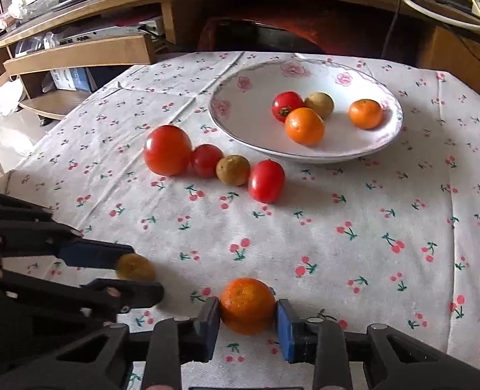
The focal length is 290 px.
**Question:** What's the camera's distance to the orange mandarin at pixel [247, 304]?
**Answer:** Roughly 13.0 centimetres.

**Question:** Tell me which of the point at [84, 78] and the point at [27, 192] is more distant from the lens.
**Answer:** The point at [84, 78].

**Question:** Which has the larger distance to the camera, the point at [108, 45] or the point at [199, 244]?
**Answer:** The point at [108, 45].

**Question:** How far is the point at [227, 158] from me, looking through this camera?
**Answer:** Roughly 23.3 centimetres.

